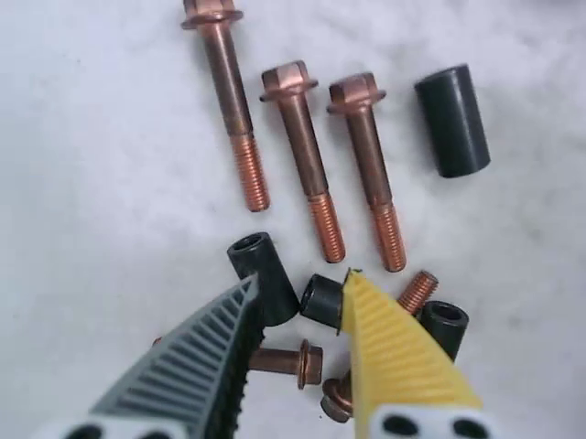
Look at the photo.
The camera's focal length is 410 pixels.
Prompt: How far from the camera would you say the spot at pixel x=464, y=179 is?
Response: Around 16.2 centimetres.

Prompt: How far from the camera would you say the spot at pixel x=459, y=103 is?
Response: Around 13.8 centimetres.

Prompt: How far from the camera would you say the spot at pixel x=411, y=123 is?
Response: Around 15.7 centimetres.

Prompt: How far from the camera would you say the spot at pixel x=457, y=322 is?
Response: Around 16.3 centimetres.

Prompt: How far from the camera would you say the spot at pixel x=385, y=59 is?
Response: Around 15.2 centimetres.

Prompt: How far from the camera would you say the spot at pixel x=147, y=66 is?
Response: Around 16.4 centimetres.

